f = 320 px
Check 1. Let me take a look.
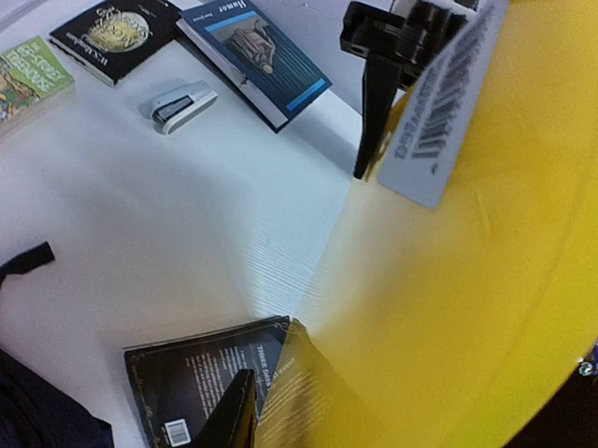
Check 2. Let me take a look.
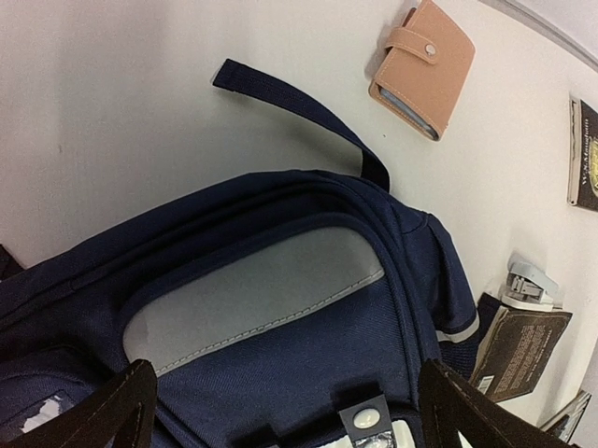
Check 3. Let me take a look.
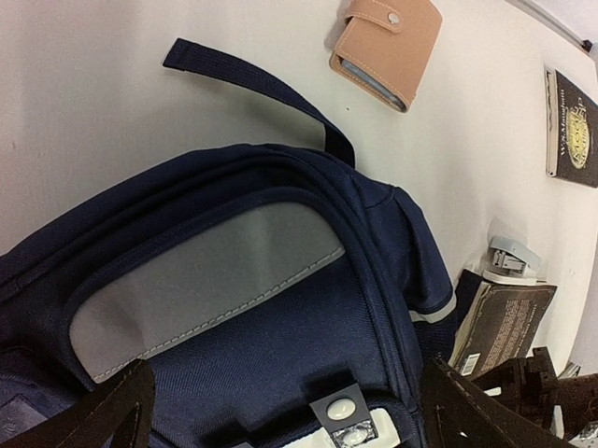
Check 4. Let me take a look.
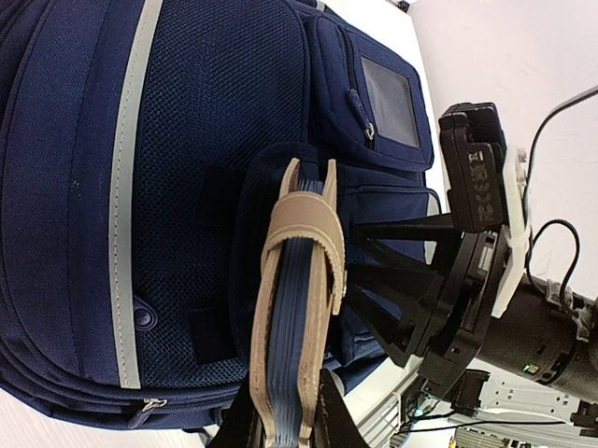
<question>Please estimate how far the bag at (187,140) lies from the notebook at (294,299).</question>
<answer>About 95mm</answer>
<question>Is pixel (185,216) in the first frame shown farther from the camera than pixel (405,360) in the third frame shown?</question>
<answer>Yes</answer>
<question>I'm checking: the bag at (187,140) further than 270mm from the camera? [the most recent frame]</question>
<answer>No</answer>
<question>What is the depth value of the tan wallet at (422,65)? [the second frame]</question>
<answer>About 219mm</answer>
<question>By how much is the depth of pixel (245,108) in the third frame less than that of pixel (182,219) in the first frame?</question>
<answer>183mm</answer>
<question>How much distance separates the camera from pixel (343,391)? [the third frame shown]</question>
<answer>About 133mm</answer>
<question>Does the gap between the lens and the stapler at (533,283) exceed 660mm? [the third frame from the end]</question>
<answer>No</answer>
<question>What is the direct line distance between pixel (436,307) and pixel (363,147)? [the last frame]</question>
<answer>About 121mm</answer>
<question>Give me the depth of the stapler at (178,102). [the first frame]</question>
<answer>About 411mm</answer>
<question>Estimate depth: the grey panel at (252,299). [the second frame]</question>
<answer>About 125mm</answer>
